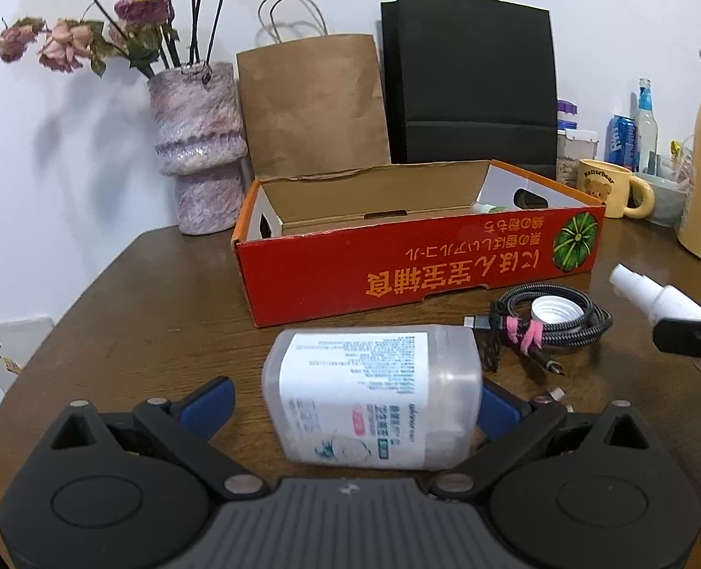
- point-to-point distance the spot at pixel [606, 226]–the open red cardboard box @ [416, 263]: 36.5 centimeters.
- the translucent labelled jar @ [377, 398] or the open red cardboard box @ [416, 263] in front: The translucent labelled jar.
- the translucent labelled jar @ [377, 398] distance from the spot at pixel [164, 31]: 47.4 centimeters.
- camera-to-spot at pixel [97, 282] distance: 37.8 centimeters.
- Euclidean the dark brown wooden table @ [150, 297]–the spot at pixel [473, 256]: 30.9 centimeters.
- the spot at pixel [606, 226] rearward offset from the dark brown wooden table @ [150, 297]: 9.1 centimeters.
